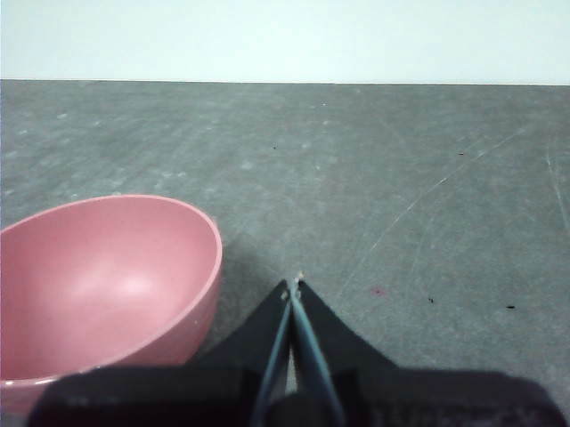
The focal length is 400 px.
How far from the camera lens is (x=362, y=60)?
718 mm

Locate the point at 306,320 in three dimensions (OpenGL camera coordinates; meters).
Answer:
(0.004, -0.027, -0.100)

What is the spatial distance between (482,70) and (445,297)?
555mm

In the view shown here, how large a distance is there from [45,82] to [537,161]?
2.868 ft

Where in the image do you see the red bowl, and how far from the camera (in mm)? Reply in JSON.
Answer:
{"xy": [102, 285], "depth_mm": 281}

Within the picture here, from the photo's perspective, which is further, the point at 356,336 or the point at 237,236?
the point at 237,236

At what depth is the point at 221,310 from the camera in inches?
11.28

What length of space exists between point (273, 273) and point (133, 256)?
10.4 centimetres

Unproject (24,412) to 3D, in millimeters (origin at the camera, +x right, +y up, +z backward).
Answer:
(-111, -83, -166)

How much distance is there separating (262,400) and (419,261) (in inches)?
10.42

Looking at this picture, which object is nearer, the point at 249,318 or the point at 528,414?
the point at 528,414

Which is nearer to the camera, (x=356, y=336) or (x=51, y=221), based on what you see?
(x=356, y=336)

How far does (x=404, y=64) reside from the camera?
0.711 metres

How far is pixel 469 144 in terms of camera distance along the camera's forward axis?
1.632ft

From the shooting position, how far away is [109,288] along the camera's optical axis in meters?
0.282

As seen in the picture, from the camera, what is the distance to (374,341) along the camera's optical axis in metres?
0.258

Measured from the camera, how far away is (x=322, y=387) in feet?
0.266

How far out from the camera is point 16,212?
404 millimetres
